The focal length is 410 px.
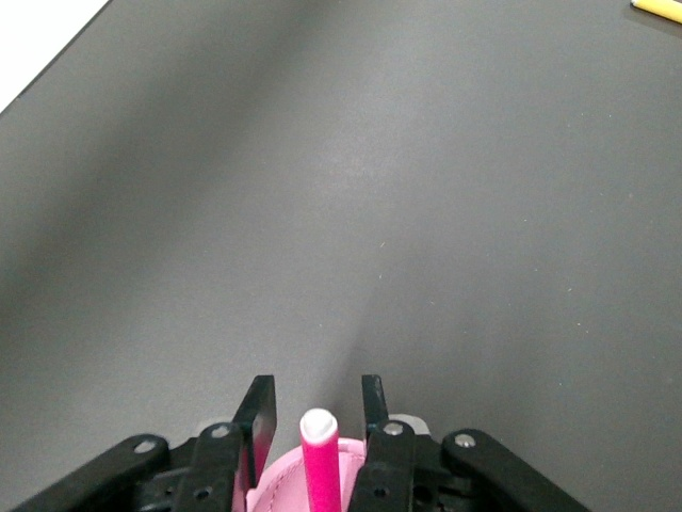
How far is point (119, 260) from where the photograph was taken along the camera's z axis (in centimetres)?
31.1

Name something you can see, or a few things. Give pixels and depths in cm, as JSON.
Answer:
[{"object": "pink marker", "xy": [319, 462], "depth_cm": 14.3}]

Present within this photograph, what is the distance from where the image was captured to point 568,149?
0.379m

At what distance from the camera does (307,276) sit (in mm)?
315

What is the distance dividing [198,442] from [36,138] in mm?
360

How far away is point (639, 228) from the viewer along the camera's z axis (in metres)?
0.349

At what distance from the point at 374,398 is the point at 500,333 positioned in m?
0.196

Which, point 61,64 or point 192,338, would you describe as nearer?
point 192,338

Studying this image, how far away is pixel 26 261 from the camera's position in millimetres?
306

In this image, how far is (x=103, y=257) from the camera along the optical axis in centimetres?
31.2

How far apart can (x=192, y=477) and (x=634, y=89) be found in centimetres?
51.2

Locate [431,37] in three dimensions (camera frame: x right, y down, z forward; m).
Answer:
(0.090, -0.232, 0.428)

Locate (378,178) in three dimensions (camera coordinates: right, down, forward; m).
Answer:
(0.030, -0.070, 0.354)

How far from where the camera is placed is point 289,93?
1.268 ft

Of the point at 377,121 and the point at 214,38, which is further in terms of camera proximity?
the point at 214,38

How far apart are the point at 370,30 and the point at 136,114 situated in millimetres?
246

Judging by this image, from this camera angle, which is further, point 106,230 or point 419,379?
point 106,230

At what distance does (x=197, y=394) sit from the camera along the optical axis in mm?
277
